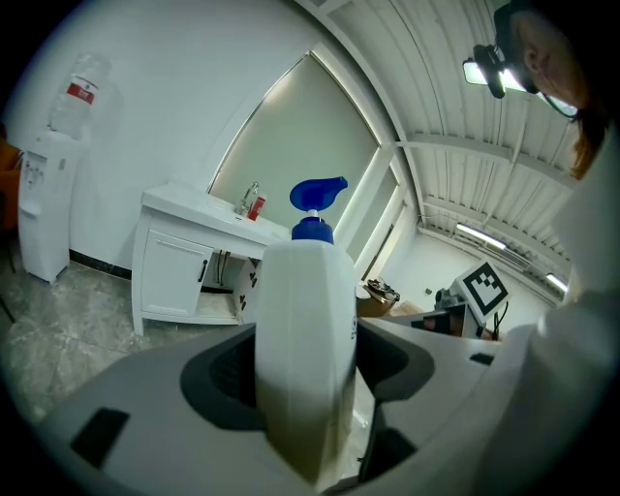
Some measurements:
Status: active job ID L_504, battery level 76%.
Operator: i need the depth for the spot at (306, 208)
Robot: Around 4.8 inches.
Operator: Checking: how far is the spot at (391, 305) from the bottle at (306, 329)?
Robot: Around 113.7 inches.
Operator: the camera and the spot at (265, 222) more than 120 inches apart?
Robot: No.
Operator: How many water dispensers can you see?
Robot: There is one water dispenser.
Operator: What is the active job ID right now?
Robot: The active job ID is L_504.
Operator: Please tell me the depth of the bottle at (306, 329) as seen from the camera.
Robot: Around 3.0 inches.
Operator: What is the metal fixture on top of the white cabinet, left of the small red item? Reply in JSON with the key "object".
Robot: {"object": "faucet"}
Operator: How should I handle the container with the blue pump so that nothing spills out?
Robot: Hold it upright around its body and avoid pressing down on the blue pump.
